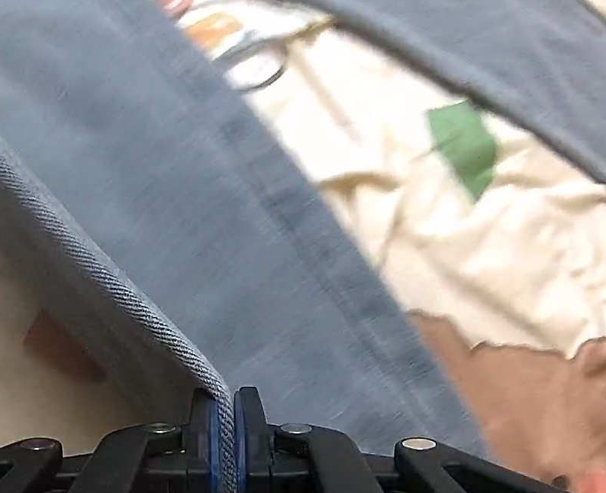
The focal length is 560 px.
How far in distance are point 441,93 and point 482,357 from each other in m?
0.174

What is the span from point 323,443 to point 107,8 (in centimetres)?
30.5

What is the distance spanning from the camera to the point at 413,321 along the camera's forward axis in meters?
0.283

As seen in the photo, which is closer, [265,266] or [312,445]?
[312,445]

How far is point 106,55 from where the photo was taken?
0.296m

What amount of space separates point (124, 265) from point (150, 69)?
0.114 m

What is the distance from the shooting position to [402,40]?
35.9 cm

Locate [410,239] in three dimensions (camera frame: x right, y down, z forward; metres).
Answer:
(0.059, -0.004, 0.304)

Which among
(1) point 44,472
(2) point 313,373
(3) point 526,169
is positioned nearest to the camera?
(1) point 44,472

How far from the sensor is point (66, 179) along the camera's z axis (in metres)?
0.269

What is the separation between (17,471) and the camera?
0.073 metres

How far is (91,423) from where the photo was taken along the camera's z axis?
0.783ft

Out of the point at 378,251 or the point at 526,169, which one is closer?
the point at 378,251

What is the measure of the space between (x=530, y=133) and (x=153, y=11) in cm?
25.9

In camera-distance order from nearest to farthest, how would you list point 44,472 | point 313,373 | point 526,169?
point 44,472, point 313,373, point 526,169

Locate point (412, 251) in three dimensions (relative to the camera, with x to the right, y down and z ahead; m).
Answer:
(0.059, 0.002, 0.302)

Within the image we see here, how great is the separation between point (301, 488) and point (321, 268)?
194 mm

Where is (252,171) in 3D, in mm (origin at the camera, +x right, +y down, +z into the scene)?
(-26, -39, 291)

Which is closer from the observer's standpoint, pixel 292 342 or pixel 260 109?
pixel 292 342

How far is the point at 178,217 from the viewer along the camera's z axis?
0.277 metres

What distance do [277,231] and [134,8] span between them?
16.6cm

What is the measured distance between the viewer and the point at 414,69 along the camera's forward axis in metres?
0.364

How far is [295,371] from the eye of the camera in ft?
0.877
